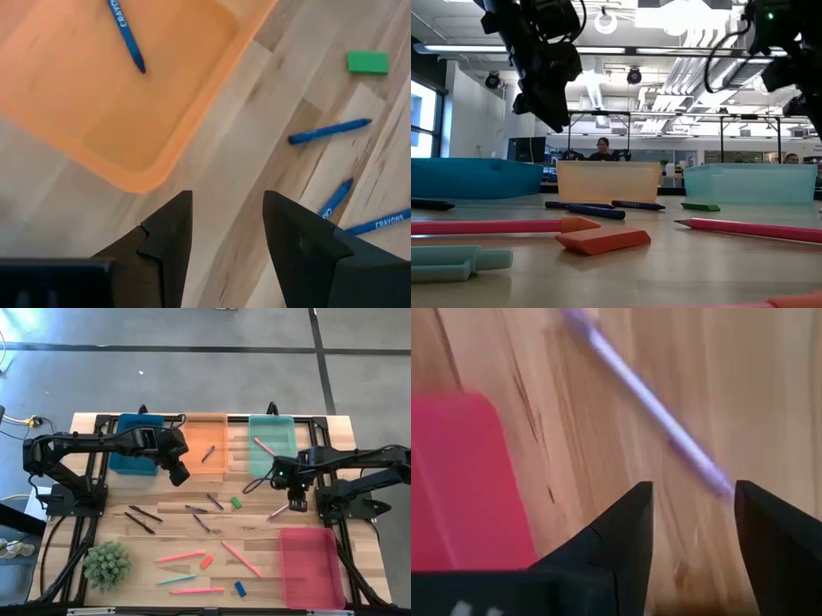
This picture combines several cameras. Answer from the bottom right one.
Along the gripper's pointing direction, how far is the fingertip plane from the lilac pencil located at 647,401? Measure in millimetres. Roughly 87 millimetres.
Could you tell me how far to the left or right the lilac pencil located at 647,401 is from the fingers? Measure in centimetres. Looks like 2.0 centimetres to the left.
